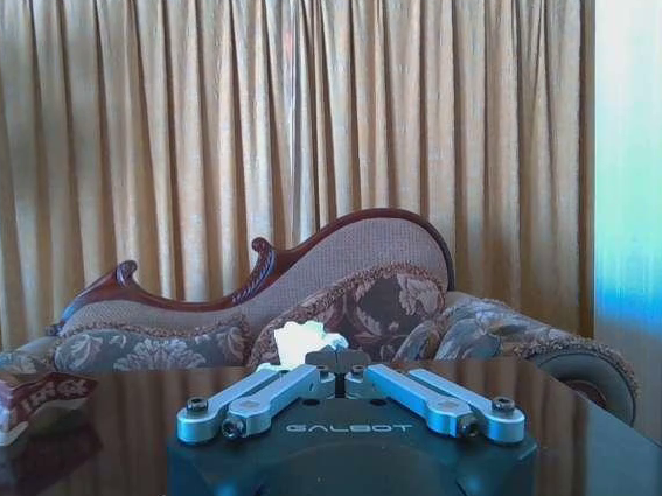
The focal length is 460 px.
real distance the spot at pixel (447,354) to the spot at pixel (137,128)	1.97 meters
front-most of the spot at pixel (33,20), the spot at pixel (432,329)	the spot at pixel (432,329)
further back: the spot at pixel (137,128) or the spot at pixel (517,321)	the spot at pixel (137,128)
